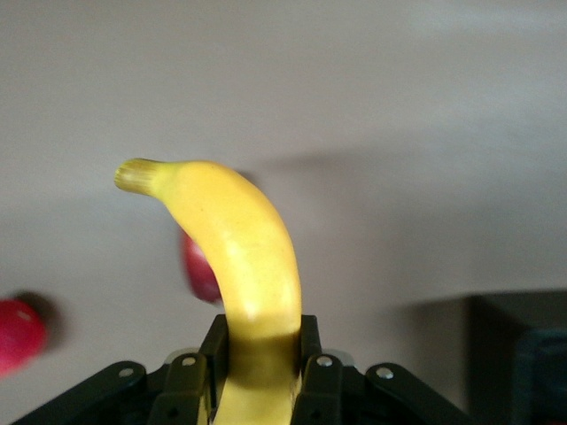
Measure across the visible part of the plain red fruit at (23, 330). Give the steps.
True size ≈ 6.4 cm
Endpoints: (23, 302), (23, 367)
Size in pixels = 367 − 302 = 65 px
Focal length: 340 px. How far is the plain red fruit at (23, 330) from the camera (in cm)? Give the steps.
Distance = focal length × true size ÷ size in pixels = 340 × 6.4 ÷ 65 = 33.5 cm
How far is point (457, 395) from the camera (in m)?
0.365
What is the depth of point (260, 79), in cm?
32.9
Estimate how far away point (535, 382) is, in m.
0.359
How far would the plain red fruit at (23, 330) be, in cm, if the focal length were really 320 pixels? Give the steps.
Distance = focal length × true size ÷ size in pixels = 320 × 6.4 ÷ 65 = 31.5 cm
